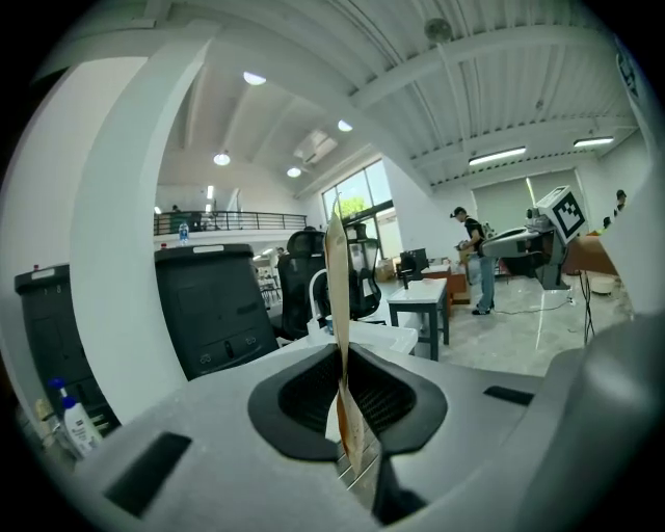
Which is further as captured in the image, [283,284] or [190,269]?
[283,284]

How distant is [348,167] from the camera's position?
18.059 ft

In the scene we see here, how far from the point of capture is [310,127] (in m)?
4.037

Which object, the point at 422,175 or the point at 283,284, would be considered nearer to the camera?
the point at 283,284

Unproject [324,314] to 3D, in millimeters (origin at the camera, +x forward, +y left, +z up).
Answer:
(1275, 101, -393)

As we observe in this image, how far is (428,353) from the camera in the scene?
118.2cm

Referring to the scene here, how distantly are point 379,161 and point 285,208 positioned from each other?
14.600ft

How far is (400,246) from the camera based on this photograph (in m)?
5.147

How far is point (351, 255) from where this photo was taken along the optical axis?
139.2cm

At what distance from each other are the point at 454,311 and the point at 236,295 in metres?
3.148

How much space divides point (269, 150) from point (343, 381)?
6803 millimetres

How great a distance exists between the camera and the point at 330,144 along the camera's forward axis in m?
4.808

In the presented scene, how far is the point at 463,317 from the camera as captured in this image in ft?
6.699

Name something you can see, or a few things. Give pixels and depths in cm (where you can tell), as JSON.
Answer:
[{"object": "white sink counter", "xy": [388, 335], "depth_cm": 67.5}, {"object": "sachet", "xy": [338, 301]}]

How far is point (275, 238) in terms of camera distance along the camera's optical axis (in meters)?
6.440

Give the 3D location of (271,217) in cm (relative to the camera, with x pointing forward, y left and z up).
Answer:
(634.9, 281.9, 215.0)

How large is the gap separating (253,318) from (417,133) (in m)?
3.171

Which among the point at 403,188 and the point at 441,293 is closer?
the point at 441,293
